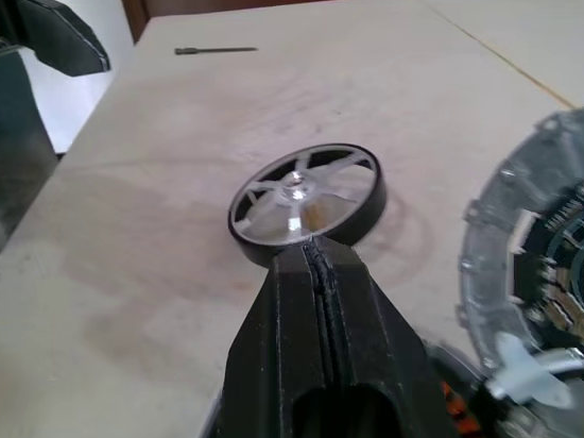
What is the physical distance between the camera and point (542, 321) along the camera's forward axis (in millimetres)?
120

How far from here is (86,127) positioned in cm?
38.3

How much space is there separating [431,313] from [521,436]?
7.1 centimetres

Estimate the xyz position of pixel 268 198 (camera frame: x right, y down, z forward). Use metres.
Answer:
(-0.013, -0.011, 0.225)

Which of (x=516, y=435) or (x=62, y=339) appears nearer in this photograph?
(x=516, y=435)

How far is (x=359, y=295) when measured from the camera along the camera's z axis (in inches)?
2.77

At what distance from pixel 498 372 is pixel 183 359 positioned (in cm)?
12.3

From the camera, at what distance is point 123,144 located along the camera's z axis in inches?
13.68

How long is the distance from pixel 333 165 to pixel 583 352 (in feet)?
0.460

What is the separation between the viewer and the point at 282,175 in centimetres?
25.2

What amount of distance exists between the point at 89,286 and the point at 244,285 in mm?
86

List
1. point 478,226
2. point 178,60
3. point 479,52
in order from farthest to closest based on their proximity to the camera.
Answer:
point 178,60 > point 479,52 > point 478,226

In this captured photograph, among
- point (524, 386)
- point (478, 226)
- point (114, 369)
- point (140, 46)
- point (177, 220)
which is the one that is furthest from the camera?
point (140, 46)

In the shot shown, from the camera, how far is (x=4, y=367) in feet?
0.602

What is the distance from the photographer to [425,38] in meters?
0.472

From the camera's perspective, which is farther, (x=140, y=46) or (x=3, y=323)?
(x=140, y=46)

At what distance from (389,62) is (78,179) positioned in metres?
0.311

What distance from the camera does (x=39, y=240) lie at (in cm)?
25.6

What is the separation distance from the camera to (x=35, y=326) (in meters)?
0.201

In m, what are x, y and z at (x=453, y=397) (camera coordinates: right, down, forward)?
(0.051, 0.056, 0.132)

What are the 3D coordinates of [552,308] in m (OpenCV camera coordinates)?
(0.073, 0.025, 0.119)

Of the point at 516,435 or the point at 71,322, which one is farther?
the point at 71,322

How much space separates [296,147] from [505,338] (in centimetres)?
21.6
